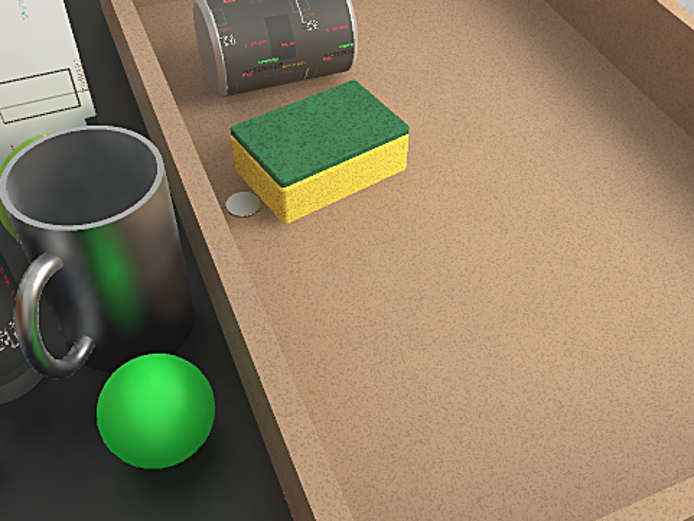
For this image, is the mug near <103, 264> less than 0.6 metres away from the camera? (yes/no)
Yes
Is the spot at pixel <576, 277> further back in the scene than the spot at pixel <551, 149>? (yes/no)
No
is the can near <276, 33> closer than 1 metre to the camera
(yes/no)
Yes
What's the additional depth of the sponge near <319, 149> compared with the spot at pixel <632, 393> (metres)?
Approx. 0.078 metres
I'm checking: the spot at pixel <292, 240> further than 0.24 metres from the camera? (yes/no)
Yes
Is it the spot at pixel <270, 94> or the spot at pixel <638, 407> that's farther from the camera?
The spot at pixel <270, 94>
